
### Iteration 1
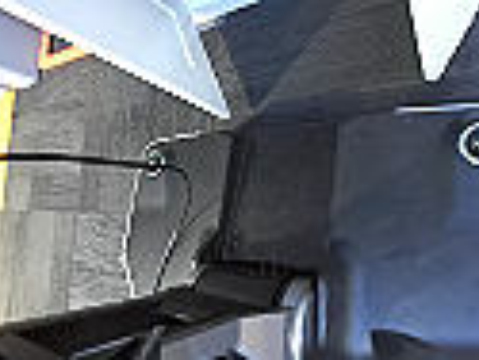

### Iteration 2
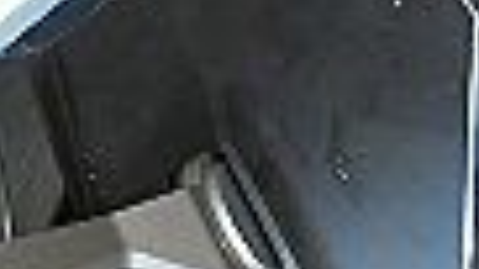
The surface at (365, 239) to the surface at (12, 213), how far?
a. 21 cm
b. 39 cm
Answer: b
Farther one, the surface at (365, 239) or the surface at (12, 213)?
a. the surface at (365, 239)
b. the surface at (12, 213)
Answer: b
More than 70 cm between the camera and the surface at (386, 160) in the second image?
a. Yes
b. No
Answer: b
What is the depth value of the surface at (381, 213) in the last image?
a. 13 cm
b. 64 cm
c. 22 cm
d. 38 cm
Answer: d
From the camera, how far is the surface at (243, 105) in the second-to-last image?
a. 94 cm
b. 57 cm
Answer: a
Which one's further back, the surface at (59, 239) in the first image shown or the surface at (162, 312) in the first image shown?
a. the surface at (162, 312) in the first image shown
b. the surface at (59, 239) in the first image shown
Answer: b
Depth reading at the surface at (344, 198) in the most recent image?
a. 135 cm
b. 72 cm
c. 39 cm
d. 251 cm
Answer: c
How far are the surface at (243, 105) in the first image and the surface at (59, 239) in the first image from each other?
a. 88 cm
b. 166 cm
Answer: a
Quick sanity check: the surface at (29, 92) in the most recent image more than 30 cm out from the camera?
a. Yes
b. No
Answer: a
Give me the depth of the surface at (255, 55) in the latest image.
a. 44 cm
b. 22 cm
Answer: a
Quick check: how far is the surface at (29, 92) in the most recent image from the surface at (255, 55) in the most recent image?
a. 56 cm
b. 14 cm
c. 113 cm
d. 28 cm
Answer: d
